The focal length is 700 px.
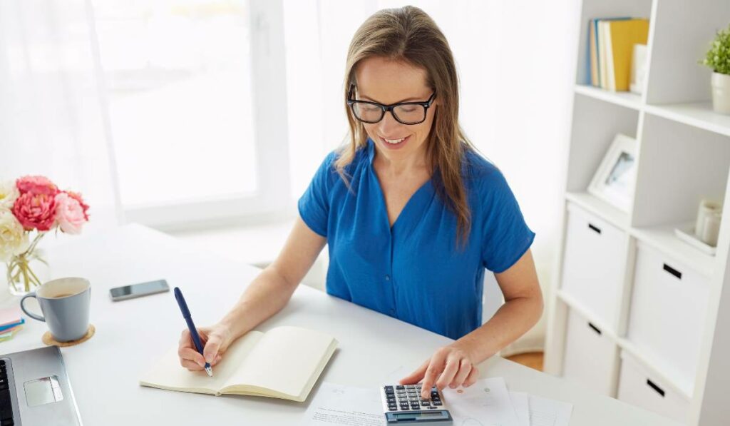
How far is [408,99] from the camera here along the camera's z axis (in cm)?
134

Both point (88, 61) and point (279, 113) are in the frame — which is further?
point (279, 113)

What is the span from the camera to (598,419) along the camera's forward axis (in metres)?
1.13

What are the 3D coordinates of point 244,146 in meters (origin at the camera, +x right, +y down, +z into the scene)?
(-0.46, -0.25, 2.65)

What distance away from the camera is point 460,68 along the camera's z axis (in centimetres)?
248

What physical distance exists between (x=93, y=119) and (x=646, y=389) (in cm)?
186

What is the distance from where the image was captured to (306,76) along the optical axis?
2537mm

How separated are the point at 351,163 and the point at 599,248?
998 mm

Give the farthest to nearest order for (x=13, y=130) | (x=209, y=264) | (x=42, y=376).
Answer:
(x=13, y=130), (x=209, y=264), (x=42, y=376)

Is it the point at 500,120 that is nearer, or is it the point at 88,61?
the point at 88,61

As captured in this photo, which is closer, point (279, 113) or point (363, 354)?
point (363, 354)

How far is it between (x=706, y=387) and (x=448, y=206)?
0.84m

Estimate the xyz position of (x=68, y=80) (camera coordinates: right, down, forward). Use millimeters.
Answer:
(-910, -406, 2150)

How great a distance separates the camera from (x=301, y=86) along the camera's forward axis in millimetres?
2555

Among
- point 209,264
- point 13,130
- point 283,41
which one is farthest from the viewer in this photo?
point 283,41

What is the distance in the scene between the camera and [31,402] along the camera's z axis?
118 centimetres

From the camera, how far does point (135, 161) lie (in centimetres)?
254

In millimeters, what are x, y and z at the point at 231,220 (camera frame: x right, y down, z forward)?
(-523, 31, 2744)

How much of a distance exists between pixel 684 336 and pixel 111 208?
1.77 metres

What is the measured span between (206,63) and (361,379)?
1621 mm

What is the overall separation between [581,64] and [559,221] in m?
0.52

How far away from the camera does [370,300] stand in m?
1.57

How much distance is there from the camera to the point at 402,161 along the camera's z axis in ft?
5.02
